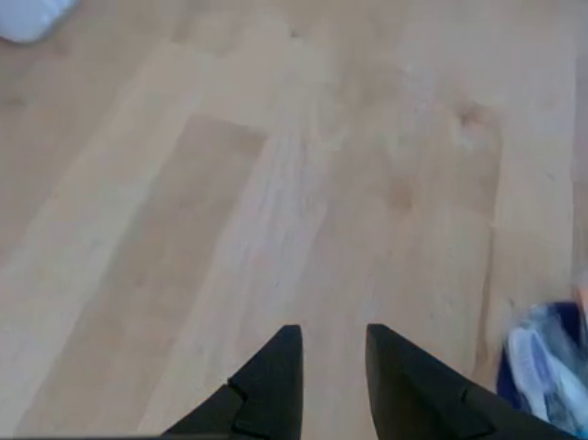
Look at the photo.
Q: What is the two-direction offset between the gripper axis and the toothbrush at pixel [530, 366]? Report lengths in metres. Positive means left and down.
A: (-0.103, 0.065)
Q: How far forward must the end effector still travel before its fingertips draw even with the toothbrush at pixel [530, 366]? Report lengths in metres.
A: 0.088
